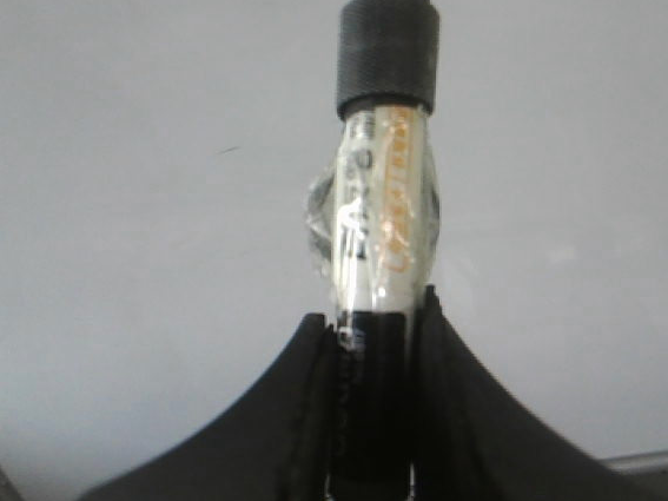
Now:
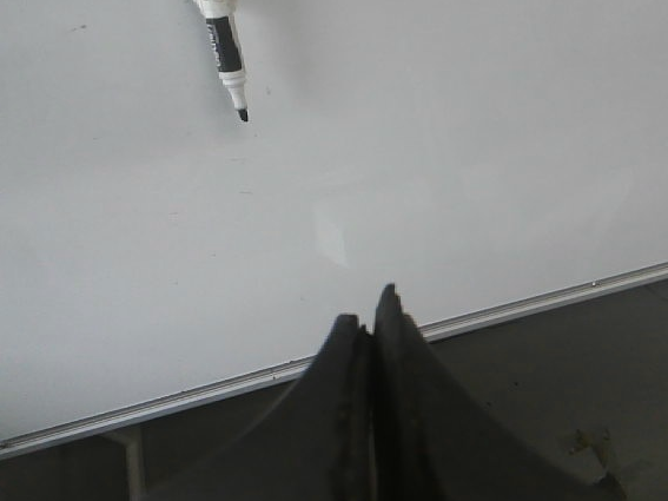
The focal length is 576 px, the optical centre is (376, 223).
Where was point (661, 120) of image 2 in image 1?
out of view
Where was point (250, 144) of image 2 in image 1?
hidden
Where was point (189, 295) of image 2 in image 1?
hidden
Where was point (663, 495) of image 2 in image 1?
out of view
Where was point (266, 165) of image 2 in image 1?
hidden
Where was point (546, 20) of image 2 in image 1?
out of view
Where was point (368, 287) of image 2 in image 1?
hidden
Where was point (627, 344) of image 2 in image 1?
out of view
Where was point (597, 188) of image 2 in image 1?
out of view
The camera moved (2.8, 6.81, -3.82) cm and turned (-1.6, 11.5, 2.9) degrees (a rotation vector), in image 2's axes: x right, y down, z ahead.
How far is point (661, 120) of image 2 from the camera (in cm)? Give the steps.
Match in image 1: out of view, so can't triangulate
Estimated depth ≈ 42.1 cm
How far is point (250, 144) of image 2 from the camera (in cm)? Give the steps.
Match in image 1: hidden, so can't triangulate
Estimated depth ≈ 36.2 cm
